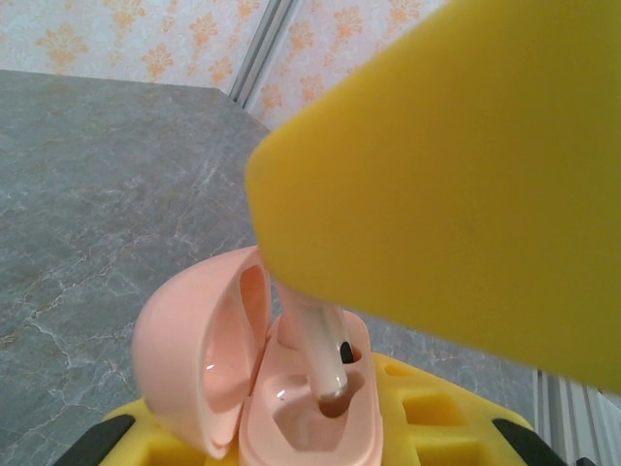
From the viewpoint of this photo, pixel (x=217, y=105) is 67.1 centimetres away.
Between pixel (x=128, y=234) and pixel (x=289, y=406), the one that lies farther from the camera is pixel (x=128, y=234).
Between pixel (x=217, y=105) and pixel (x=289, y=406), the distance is 67.7 centimetres.
